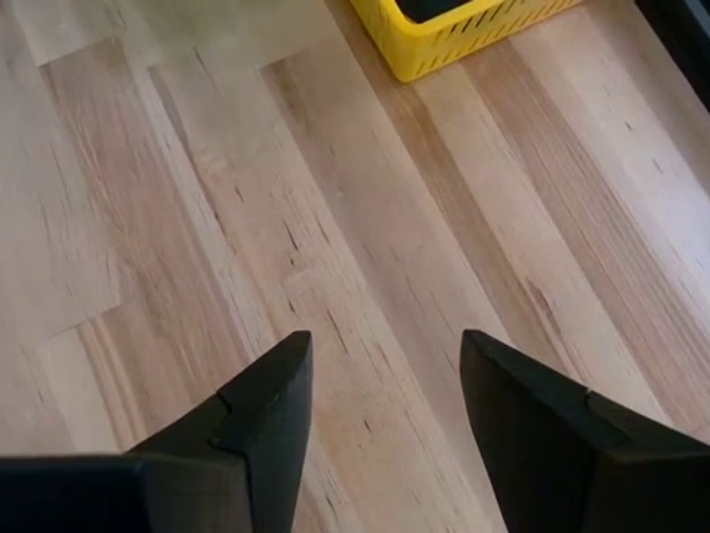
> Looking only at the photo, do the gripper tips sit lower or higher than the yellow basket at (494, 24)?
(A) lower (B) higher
A
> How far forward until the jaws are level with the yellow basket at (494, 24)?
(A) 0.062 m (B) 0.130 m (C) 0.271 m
B
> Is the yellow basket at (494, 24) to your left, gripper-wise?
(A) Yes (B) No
B
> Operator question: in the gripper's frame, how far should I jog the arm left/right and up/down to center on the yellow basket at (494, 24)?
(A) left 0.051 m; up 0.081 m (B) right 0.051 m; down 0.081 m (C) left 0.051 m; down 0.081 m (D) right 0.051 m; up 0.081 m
D
